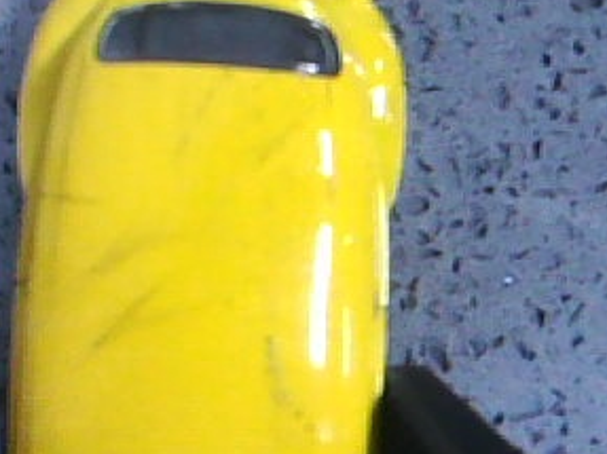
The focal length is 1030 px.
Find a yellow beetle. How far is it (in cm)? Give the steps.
Pixel: (212, 121)
Edge pixels: (16, 320), (386, 327)
Size in pixels = sqrt((386 - 16)**2 + (327 - 320)**2) = 370 px
Real size ~ 3.9 cm
Distance from the camera = focal length * real size / size in pixels = 1030 * 3.9 / 370 = 10.9 cm
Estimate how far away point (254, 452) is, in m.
0.100
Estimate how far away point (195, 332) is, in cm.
10.2
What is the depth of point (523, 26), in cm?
14.7
